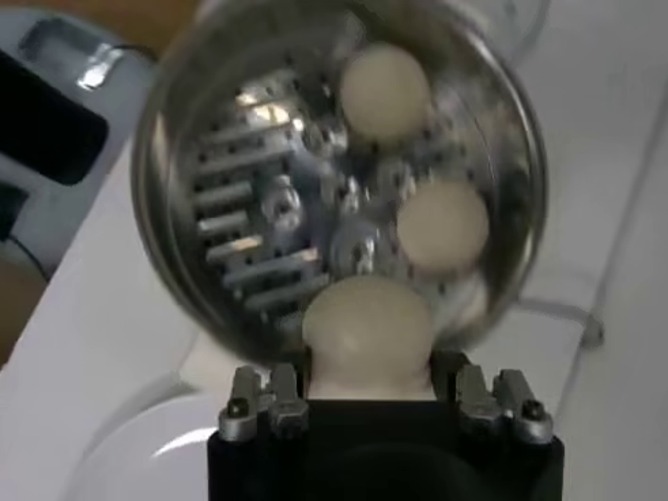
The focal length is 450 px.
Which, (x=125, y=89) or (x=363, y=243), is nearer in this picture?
(x=363, y=243)

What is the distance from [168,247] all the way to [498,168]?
270 mm

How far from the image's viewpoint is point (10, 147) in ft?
2.89

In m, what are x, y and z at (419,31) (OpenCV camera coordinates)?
(0.070, -0.179, 0.362)

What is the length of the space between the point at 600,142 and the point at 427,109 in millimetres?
342

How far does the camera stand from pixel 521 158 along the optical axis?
33.5 centimetres

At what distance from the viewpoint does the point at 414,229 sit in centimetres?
35.3

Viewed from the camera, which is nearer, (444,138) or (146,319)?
(444,138)

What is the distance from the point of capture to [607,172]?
0.57 m

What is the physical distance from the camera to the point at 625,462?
0.46 meters

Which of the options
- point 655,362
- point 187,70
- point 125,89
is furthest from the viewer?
point 125,89

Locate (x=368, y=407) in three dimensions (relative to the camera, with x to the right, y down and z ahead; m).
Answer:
(0.012, 0.057, 0.161)

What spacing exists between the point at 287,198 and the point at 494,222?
0.568 feet

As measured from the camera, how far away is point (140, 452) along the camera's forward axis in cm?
46.4

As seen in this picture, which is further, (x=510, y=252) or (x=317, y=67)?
(x=317, y=67)

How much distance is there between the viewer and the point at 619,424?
46.4 cm

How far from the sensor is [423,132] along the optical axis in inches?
15.52

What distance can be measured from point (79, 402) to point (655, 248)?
2.192 feet

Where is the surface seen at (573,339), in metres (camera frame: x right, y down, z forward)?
(0.298, 0.111, 0.541)

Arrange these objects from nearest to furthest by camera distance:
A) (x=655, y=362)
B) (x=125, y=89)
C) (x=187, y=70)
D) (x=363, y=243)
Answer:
(x=187, y=70) < (x=363, y=243) < (x=655, y=362) < (x=125, y=89)

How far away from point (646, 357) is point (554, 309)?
0.358ft

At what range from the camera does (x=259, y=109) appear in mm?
383

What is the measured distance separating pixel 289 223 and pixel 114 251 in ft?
0.79
